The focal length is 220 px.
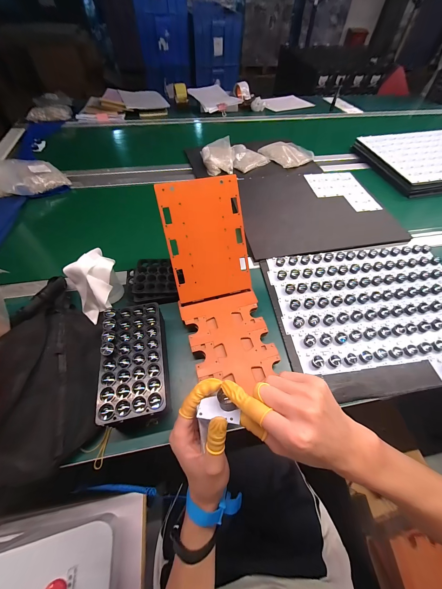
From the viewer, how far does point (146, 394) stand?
34.6 cm

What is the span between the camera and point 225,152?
0.83m

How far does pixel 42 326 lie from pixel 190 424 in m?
0.38

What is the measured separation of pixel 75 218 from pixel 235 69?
2.04 meters

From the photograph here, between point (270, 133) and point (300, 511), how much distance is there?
5.209 feet

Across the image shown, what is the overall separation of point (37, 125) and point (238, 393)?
1.43 metres

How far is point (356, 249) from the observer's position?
2.012 ft

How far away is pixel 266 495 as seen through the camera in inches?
16.63

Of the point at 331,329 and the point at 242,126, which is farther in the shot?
the point at 242,126

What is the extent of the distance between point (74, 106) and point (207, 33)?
1.39 metres

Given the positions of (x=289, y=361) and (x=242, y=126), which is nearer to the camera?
(x=289, y=361)

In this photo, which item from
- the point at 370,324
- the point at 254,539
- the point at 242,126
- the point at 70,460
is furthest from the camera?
the point at 242,126

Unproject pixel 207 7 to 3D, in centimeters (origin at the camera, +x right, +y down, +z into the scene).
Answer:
(-10.1, -209.2, 162.6)

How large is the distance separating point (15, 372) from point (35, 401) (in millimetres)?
63

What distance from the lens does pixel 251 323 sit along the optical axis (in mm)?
464

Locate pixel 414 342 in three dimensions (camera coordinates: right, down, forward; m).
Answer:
(0.410, 0.102, 0.474)

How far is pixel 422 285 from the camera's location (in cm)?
55.5

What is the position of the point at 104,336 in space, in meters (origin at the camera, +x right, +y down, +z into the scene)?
(-0.200, 0.071, 0.383)

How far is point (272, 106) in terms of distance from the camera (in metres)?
1.19

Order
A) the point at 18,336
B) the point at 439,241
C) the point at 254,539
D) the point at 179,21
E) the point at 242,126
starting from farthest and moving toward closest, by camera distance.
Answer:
the point at 179,21 → the point at 242,126 → the point at 439,241 → the point at 18,336 → the point at 254,539

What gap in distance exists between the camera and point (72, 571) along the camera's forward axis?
34.6 cm

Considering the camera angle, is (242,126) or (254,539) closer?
(254,539)

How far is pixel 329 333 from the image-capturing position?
1.583 feet
